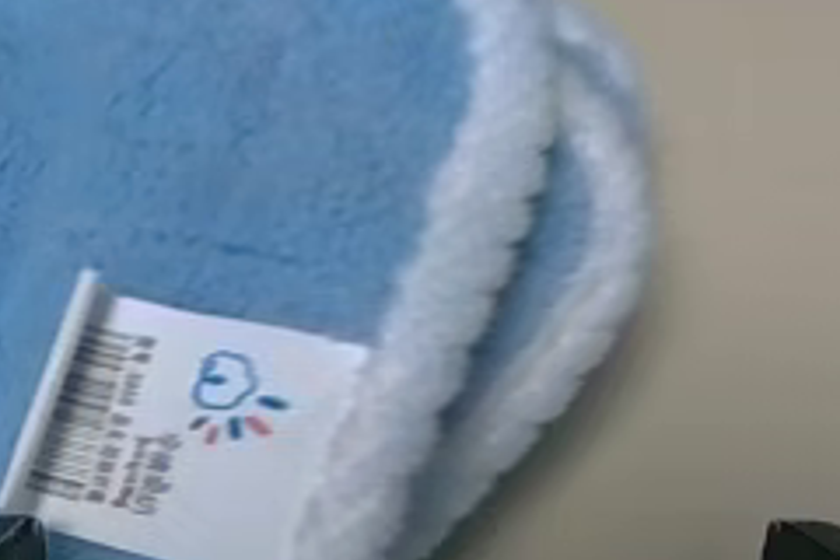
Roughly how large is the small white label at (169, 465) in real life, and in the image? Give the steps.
True size ~ 2.6 cm
Endpoints: (144, 556), (212, 317)
Apparent size = sqrt((212 - 144)**2 + (556 - 317)**2) = 248 px
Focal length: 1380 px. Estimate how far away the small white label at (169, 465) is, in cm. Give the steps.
Distance from the camera = focal length * true size / apparent size = 1380 * 2.6 / 248 = 14.5 cm
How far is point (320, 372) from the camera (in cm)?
14.0
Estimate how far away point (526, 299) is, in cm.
14.9
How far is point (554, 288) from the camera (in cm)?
15.1
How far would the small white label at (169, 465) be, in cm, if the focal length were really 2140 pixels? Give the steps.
Distance from the camera = focal length * true size / apparent size = 2140 * 2.6 / 248 = 22.4 cm
